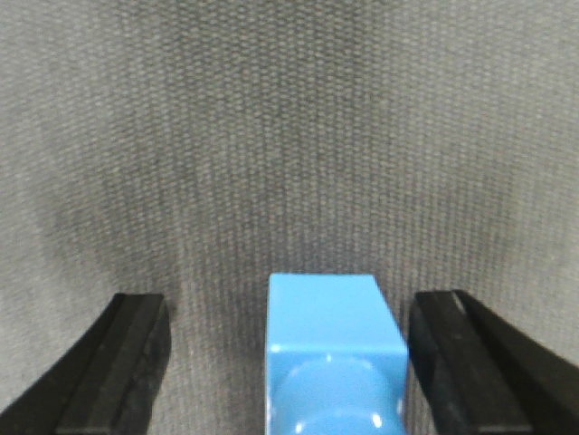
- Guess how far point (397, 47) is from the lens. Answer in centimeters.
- 11.6 cm
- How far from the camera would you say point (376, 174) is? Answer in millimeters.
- 126 mm
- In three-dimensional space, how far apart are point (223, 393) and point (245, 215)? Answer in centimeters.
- 6.1 cm
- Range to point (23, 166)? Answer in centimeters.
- 12.3 cm
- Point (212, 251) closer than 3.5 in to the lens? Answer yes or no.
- no
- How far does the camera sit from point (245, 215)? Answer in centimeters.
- 12.8 cm
